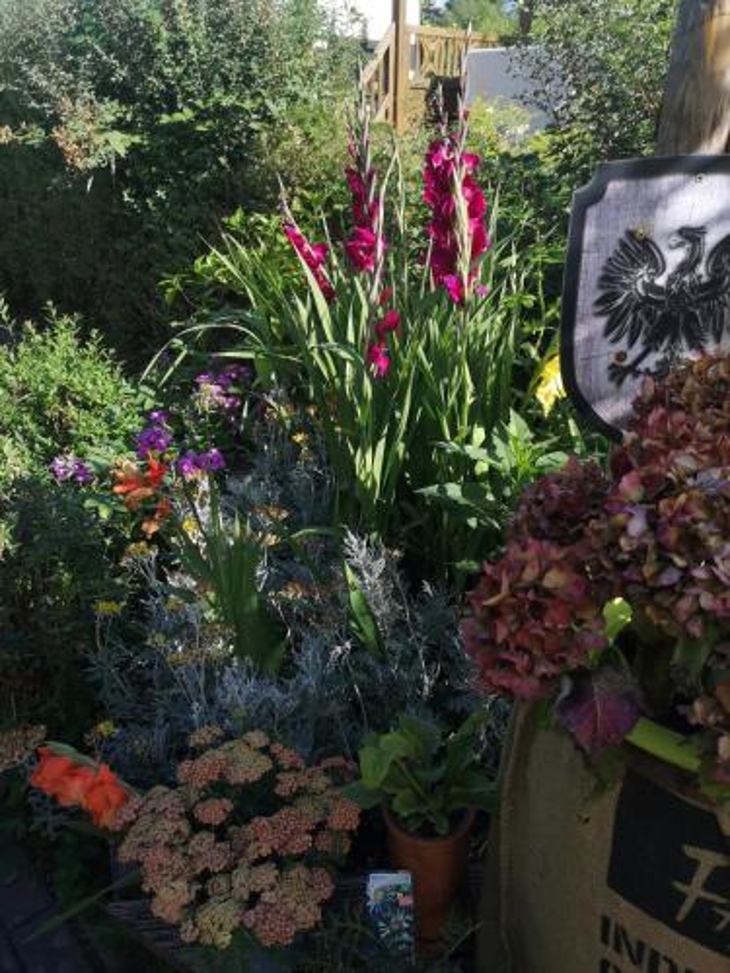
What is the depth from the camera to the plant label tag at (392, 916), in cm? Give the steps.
Edge pixels: (394, 871), (398, 952)
Real span across the view ≈ 14.6 cm
Apparent span = √((398 - 394)² + (952 - 871)²) = 81 px
Focal length ≈ 930 px
Depth = focal length · real span / apparent span = 930 · 14.6 / 81 = 167.6 cm
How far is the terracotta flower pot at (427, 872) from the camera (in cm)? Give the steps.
Edge pixels: (471, 811), (420, 951)
Real span across the view ≈ 27.8 cm
Apparent span = √((471 - 420)² + (951 - 811)²) = 149 px
Depth = focal length · real span / apparent span = 930 · 27.8 / 149 = 173.5 cm
